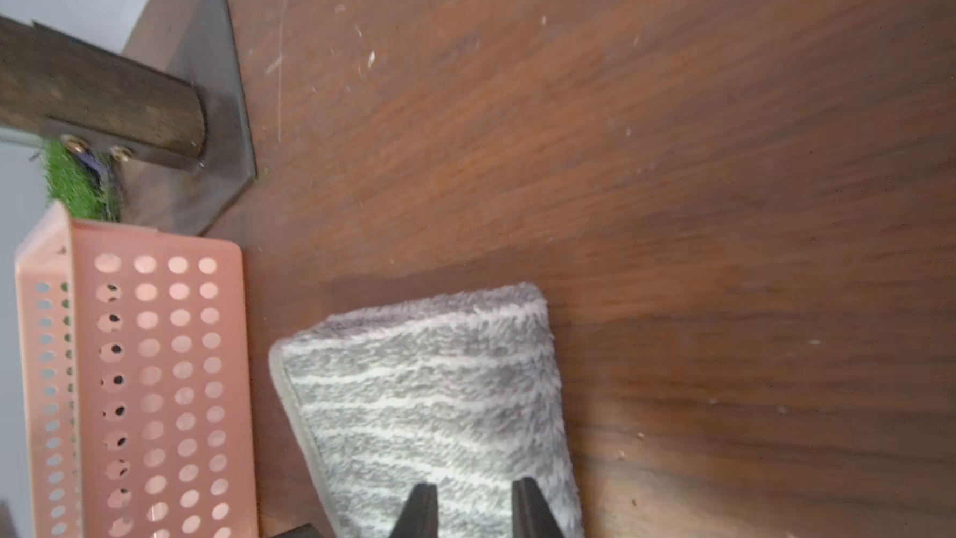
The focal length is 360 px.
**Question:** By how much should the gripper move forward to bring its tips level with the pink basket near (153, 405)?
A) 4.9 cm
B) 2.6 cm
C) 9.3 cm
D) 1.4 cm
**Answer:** C

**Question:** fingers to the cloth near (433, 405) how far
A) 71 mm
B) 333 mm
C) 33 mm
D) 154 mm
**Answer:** C

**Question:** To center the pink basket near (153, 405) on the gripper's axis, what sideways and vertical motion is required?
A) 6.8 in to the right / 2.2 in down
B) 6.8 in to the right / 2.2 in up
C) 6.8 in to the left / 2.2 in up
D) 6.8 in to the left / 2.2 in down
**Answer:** D

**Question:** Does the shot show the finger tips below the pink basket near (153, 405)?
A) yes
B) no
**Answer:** A

